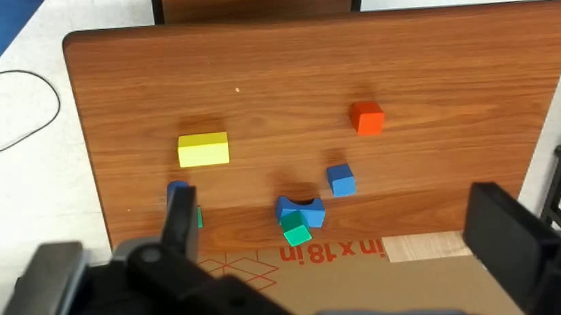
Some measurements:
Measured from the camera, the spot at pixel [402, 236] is 770 mm away.
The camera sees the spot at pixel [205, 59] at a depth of 567 mm.
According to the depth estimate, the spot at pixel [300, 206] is 682 mm from the camera.
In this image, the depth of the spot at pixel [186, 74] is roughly 573 mm.
